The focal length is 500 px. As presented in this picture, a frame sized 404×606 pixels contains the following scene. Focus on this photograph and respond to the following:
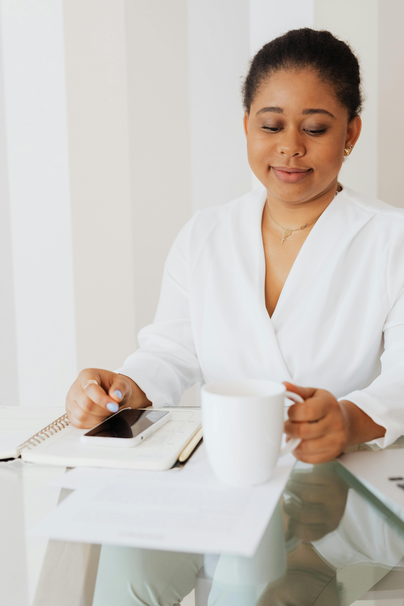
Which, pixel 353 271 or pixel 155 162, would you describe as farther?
pixel 155 162

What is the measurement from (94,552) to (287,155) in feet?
2.82

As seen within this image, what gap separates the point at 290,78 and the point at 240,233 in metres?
0.37

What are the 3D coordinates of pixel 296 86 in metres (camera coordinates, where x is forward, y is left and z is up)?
(1.06, -0.20, 0.46)

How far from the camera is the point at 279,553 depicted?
549mm

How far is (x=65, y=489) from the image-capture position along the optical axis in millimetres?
630

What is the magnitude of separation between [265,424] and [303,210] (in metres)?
0.78

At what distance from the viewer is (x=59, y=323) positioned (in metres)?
1.98

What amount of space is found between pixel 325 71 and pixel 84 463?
91 centimetres

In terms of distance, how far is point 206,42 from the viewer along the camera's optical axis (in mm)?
1771

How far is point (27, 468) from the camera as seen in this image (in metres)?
0.72

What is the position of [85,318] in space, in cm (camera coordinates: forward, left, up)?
(196, 46, -6)

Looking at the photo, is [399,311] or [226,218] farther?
[226,218]

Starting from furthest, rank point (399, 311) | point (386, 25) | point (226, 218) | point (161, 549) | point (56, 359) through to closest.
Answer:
point (56, 359), point (386, 25), point (226, 218), point (399, 311), point (161, 549)

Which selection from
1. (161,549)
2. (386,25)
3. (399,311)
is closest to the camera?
(161,549)

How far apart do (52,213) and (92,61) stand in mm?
570

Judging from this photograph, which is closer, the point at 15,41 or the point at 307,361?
the point at 307,361

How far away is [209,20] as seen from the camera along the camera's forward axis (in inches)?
69.1

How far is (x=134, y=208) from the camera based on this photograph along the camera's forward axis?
1873 mm

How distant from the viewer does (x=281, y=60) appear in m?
1.09

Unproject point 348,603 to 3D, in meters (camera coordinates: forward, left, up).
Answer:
(0.49, -0.14, -0.29)

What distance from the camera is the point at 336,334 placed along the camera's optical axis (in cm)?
112

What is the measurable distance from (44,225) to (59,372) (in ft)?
1.92
